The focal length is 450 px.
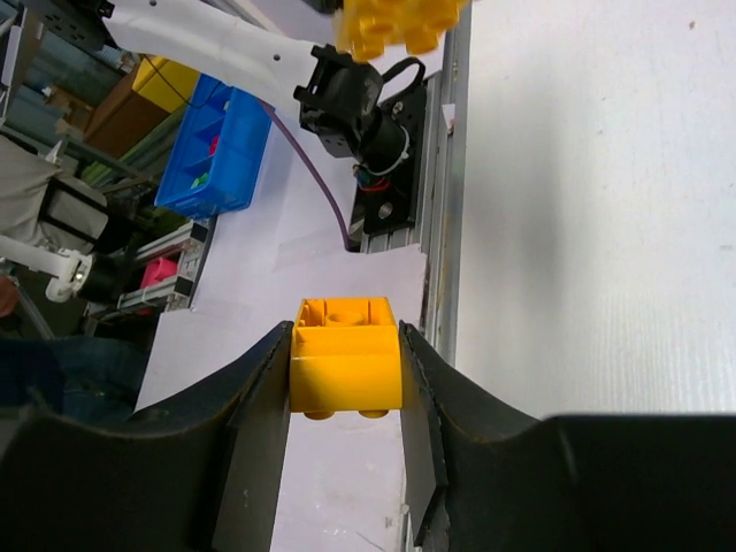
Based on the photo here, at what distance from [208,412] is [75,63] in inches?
207.57

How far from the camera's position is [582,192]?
1.237 ft

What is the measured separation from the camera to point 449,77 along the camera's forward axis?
54.9 centimetres

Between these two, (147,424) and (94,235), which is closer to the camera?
(147,424)

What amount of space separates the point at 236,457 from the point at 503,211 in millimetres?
390

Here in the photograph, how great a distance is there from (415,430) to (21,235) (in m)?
2.223

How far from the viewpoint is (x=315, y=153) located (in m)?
0.692

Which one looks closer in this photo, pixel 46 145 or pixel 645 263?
pixel 645 263

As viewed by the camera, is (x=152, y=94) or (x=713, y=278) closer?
(x=713, y=278)

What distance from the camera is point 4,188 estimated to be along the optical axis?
5.877ft

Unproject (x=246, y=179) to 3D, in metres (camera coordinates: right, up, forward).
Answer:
(-0.213, 0.180, 0.787)

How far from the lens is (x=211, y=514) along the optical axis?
0.223 feet

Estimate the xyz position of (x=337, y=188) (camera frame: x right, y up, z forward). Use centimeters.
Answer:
(-4.2, 13.0, 62.0)

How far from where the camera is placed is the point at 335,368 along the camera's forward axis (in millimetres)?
123

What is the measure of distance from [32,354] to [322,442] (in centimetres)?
78.1

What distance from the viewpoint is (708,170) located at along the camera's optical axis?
1.041 ft

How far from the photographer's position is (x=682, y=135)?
0.338m
